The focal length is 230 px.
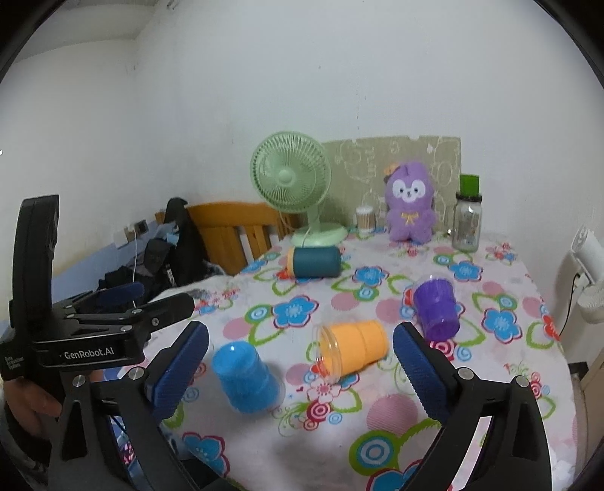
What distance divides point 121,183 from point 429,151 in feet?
4.98

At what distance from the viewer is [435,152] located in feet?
1.72

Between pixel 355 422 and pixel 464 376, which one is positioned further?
pixel 355 422

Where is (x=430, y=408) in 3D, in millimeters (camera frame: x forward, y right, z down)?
(66, 50, 58)

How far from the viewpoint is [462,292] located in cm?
35.1

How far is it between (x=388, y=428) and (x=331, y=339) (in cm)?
12.5

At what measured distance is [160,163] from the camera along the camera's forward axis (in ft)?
3.47

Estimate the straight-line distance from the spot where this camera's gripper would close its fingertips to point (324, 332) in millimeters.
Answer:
132

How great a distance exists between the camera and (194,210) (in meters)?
1.03

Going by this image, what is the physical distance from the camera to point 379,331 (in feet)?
0.86

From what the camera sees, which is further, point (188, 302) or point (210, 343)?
point (210, 343)

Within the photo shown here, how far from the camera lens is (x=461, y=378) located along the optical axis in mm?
62

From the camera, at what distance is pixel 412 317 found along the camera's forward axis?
0.34m

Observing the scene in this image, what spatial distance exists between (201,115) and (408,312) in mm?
1048

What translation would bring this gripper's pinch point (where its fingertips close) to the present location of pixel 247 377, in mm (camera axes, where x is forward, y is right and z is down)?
(82, -56, 84)

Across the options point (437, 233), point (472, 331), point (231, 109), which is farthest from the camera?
point (231, 109)

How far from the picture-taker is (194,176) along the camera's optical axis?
985 mm

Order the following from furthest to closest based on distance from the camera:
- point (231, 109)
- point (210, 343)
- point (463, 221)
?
point (231, 109)
point (463, 221)
point (210, 343)

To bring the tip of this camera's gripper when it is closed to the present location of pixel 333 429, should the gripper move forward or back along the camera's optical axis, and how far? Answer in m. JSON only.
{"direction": "forward", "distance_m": 0.073}

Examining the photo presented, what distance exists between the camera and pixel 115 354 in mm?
84

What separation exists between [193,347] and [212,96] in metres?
1.01

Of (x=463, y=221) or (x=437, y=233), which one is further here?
(x=437, y=233)

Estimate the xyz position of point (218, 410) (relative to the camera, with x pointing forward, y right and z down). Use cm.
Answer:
(23.9, -10.6, 19.5)

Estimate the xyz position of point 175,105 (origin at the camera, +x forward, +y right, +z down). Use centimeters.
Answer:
(83.3, -61.7, -75.2)

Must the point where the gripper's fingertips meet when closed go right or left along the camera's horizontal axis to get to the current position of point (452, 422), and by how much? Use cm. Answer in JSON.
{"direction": "right", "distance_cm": 4.5}

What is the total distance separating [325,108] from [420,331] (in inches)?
25.70

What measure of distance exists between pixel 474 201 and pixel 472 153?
189mm
